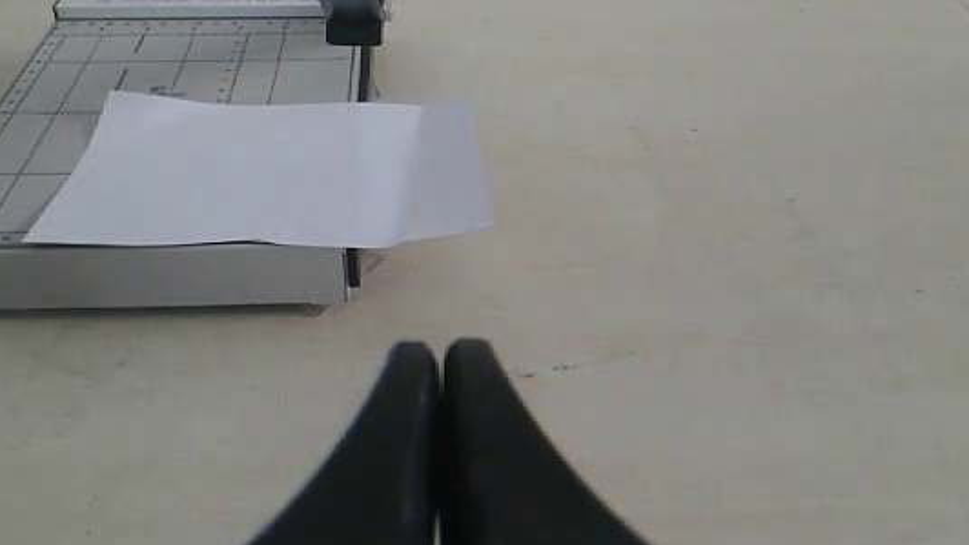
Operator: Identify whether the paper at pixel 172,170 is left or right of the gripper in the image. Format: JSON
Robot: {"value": "left"}
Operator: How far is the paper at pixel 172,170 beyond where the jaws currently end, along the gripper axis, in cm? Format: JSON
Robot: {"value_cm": 27.4}
